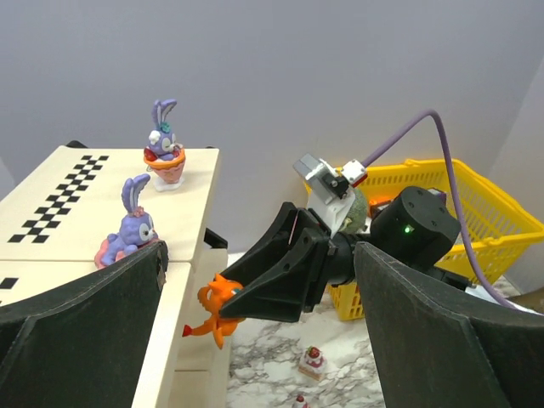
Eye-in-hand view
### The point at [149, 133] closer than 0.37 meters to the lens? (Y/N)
N

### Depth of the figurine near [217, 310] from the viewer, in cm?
approximately 34 centimeters

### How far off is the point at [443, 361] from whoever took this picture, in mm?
approximately 71 millimeters

